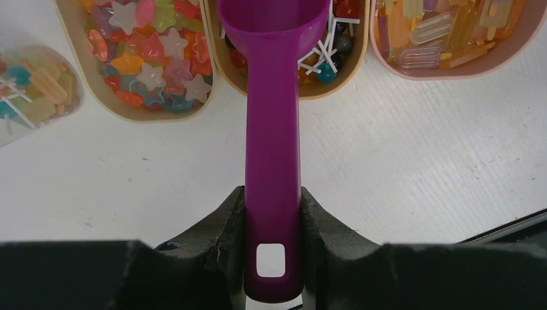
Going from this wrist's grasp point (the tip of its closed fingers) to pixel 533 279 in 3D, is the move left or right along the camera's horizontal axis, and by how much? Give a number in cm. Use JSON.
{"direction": "right", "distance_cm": 3.0}

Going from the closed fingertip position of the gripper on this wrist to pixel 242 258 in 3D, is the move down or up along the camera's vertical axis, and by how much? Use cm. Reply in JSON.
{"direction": "down", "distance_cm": 1.7}

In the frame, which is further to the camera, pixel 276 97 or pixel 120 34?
pixel 120 34

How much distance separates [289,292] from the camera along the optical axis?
0.332ft

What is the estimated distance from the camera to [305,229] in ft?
0.303

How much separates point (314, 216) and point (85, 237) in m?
0.369

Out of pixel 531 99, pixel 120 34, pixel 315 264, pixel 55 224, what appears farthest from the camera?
pixel 55 224

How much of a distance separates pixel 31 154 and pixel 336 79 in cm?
32.4

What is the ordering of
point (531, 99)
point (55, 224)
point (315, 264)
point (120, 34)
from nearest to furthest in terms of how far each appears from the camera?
point (315, 264) < point (120, 34) < point (531, 99) < point (55, 224)

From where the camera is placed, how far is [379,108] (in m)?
0.241

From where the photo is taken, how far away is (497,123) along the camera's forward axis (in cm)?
23.8

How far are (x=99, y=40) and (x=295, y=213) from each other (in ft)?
0.650

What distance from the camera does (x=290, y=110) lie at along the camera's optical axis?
0.367 ft

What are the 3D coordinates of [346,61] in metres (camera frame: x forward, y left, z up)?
(0.208, -0.052, 0.072)

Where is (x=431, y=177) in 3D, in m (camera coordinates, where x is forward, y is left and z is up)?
(0.269, -0.149, -0.019)

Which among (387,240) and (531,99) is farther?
(387,240)

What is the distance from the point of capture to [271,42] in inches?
4.57

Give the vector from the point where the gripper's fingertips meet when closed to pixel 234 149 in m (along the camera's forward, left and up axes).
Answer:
(0.123, 0.040, 0.027)

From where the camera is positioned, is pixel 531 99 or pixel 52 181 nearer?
pixel 531 99

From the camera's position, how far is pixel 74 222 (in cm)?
34.0

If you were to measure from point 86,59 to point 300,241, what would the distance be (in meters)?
0.207

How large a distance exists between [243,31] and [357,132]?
0.163 metres

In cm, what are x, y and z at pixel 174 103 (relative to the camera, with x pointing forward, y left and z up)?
(21.8, 8.0, 4.2)

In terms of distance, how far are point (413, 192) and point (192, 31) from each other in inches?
9.69

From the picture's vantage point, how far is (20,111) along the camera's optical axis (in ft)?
0.696

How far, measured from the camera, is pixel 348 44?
202 mm

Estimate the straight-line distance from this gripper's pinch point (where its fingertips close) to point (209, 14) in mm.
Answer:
121
